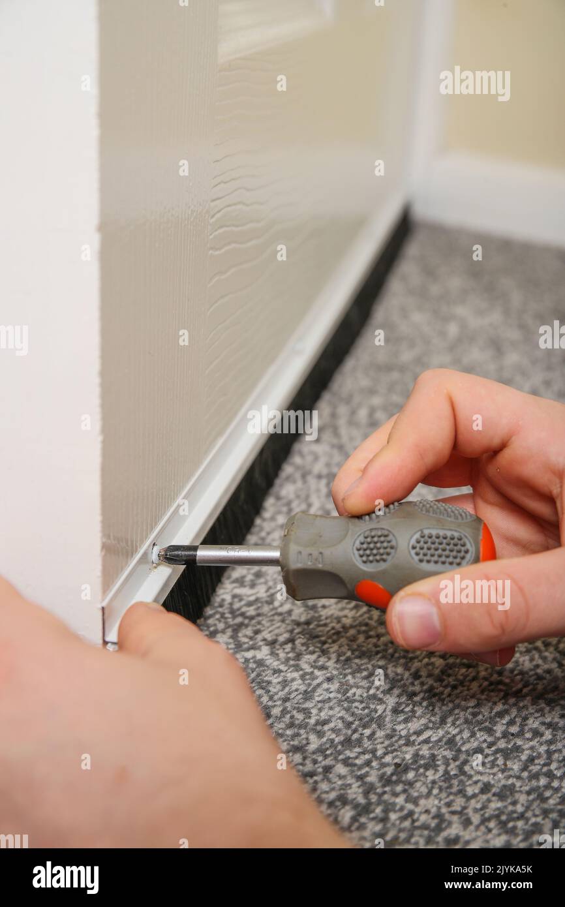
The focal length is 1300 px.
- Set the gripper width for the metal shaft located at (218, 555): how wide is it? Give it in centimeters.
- 0.6 cm.
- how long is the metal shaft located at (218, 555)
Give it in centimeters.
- 3.6 cm.
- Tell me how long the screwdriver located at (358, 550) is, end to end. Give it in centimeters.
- 9.0 cm.
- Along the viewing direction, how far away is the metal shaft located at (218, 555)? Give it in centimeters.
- 37.1 cm.
